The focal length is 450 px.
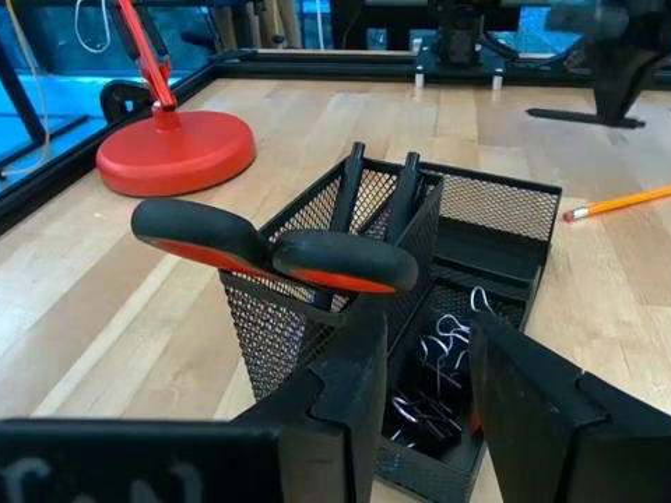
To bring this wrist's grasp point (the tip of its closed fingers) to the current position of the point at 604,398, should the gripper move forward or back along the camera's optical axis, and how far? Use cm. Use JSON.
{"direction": "back", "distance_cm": 4.7}

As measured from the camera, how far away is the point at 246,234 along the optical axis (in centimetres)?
11.1

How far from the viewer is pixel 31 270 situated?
0.338 metres

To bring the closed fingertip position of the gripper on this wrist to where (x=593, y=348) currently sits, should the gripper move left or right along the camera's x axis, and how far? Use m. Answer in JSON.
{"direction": "right", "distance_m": 0.126}

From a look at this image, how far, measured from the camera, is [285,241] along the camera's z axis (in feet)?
0.352

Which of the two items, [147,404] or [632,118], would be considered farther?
[632,118]

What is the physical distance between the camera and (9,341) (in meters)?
0.283

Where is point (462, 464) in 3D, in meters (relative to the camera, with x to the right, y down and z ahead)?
(0.055, 0.092, 0.190)

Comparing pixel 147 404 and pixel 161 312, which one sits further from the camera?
pixel 161 312

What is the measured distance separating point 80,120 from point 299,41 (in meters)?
1.322

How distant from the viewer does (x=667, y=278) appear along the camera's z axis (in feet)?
0.923

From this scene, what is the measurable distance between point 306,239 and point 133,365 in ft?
0.651

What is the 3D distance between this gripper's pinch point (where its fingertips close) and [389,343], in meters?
0.099

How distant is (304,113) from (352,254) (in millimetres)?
489

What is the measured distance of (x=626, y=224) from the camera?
1.095ft

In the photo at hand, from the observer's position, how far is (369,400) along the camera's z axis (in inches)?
3.10

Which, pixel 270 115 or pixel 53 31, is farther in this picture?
pixel 53 31

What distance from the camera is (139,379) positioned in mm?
252

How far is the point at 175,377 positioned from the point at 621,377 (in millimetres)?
238

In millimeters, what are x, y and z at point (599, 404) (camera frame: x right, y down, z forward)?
(37, 21, 59)

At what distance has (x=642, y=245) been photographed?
0.312 meters

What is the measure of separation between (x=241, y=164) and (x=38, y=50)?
11.250 feet

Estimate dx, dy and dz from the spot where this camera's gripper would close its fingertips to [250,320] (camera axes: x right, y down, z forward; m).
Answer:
(-0.051, 0.005, 0.063)

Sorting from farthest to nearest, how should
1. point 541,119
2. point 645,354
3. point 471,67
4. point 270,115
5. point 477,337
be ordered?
1. point 471,67
2. point 270,115
3. point 541,119
4. point 645,354
5. point 477,337

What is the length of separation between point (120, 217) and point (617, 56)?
1.445ft

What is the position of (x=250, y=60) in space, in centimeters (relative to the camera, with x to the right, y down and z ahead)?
(-12.7, -29.0, 70.4)

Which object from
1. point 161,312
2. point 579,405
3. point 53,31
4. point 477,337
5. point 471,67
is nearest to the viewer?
point 579,405
